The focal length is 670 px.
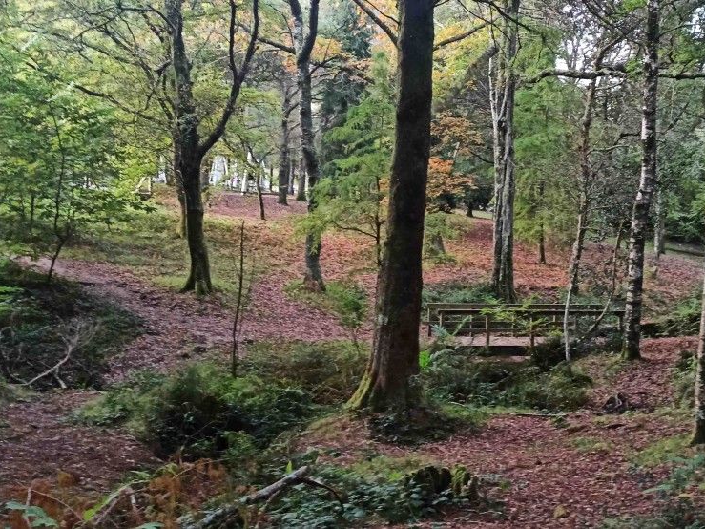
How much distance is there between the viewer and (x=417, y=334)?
9.68 meters

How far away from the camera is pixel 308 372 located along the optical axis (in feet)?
39.9

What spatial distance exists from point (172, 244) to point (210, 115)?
743 cm

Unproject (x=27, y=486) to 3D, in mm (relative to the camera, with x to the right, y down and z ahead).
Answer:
(-2868, 1971, 6280)

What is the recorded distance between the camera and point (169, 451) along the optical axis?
925 centimetres

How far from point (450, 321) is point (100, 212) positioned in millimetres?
9095

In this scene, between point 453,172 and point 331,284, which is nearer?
point 331,284

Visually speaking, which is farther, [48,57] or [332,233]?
[332,233]

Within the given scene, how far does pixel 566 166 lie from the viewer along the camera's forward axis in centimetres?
1972

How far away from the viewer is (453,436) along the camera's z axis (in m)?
9.45

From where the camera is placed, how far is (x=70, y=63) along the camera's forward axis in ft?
63.5

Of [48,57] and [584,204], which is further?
[48,57]

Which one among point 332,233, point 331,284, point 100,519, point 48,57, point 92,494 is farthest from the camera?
point 332,233

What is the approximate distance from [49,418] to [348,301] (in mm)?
6416

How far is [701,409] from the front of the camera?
7.90m

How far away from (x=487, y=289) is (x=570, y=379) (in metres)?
10.4

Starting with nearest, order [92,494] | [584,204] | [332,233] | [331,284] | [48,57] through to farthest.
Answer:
[92,494] < [584,204] < [48,57] < [331,284] < [332,233]

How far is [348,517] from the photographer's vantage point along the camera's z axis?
6.24 m

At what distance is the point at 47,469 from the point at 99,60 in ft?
47.7

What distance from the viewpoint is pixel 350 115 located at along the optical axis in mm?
16690

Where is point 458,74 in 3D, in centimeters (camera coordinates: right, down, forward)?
(359, -639, 2244)

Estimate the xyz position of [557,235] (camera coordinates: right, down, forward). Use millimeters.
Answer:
(8037, -1140, 25670)

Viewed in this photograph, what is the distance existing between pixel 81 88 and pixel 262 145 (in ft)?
60.5
